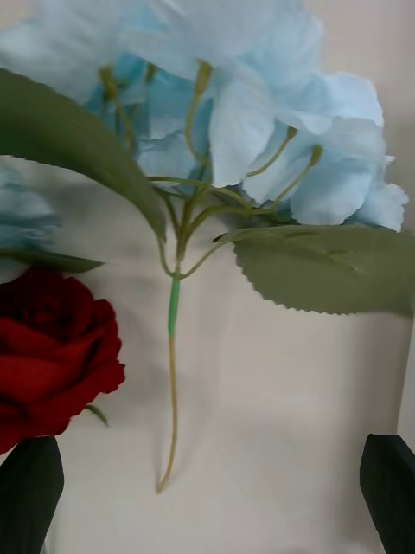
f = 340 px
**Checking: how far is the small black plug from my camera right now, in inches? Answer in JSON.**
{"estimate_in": null}

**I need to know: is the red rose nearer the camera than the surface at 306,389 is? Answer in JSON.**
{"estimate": true}

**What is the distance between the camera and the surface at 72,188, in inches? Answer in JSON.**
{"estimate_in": 7.7}

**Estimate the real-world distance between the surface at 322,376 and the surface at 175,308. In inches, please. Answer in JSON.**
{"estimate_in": 4.0}

